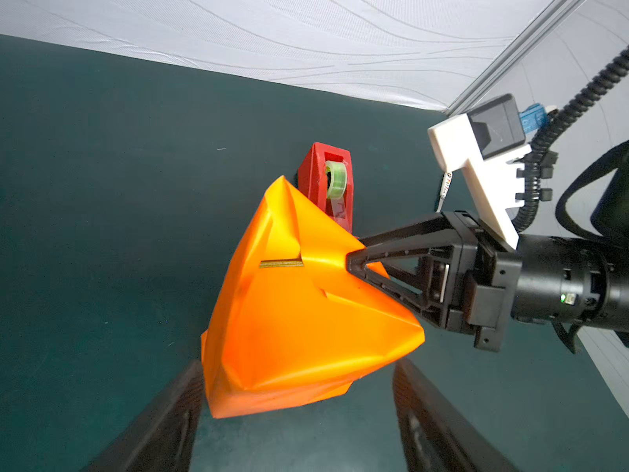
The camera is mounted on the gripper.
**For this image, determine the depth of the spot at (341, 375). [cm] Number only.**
16.4

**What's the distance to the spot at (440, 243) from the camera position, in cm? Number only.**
17.5

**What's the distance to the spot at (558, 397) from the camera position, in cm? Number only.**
44.2

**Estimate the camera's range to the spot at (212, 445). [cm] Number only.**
23.9

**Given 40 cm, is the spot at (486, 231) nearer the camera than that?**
Yes.

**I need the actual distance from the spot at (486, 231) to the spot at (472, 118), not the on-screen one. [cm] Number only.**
6.6

